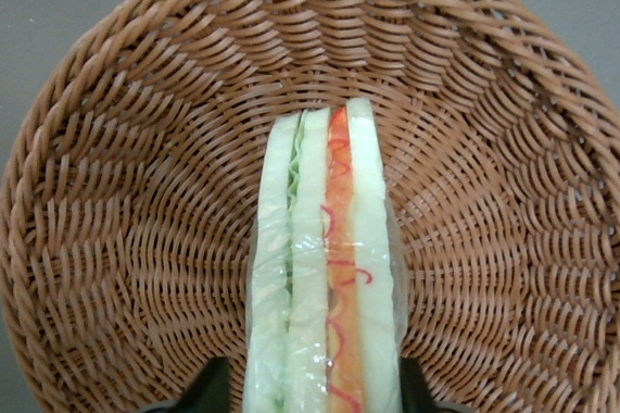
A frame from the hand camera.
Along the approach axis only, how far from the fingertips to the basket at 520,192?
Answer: about 6.0 cm
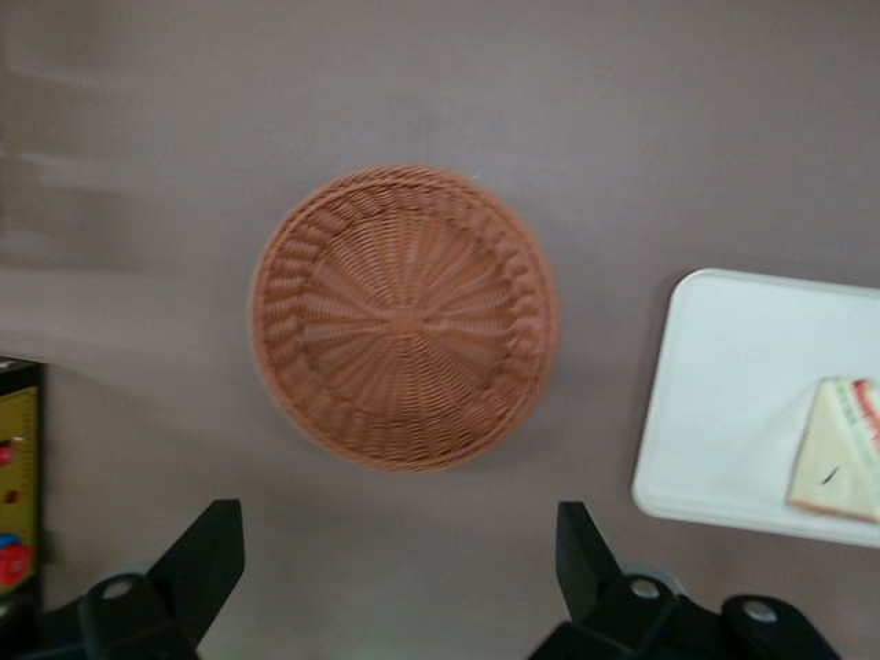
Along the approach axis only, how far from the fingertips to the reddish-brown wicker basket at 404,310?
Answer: about 38.5 cm
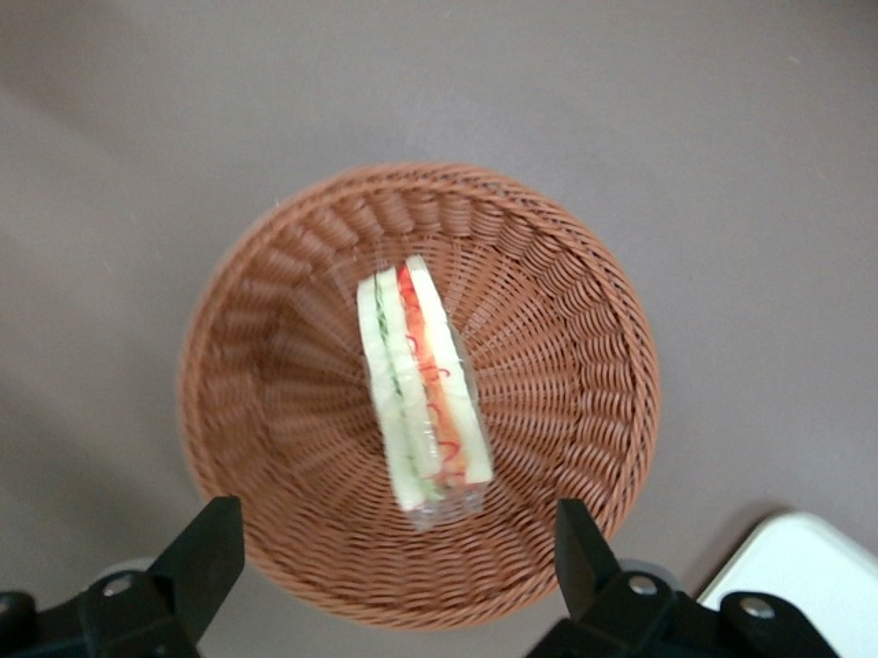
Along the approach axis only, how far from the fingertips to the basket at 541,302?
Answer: about 20.3 cm
